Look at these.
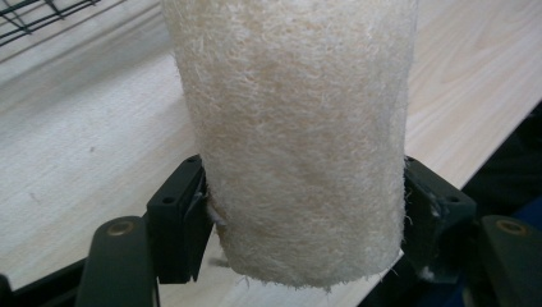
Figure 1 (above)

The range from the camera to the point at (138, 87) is 13 centimeters.
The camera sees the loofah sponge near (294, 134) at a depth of 5 centimeters.
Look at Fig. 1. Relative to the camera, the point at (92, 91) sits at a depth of 12 centimeters.
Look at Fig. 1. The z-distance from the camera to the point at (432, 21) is 18 centimeters.
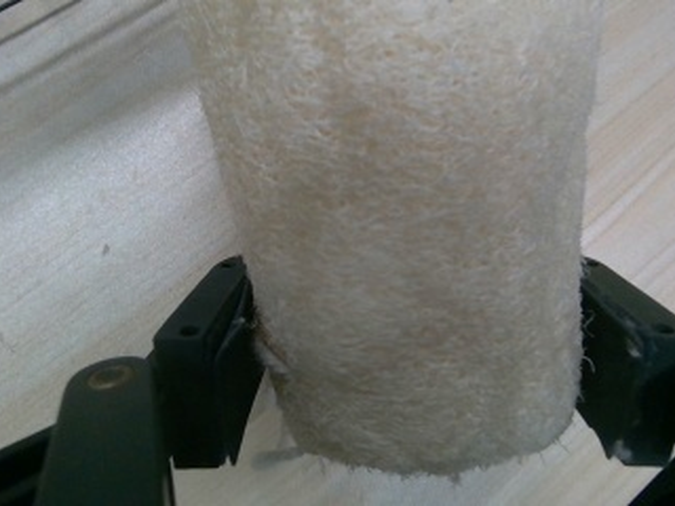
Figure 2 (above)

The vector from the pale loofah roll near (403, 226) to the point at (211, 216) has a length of 7 centimeters.
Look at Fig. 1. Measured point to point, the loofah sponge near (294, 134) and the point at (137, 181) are 10 centimeters apart.
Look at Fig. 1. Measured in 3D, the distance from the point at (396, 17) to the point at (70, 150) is 13 centimeters.
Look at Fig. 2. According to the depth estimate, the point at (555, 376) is 7 centimeters from the camera.
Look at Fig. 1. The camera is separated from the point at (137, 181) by 13 centimeters.
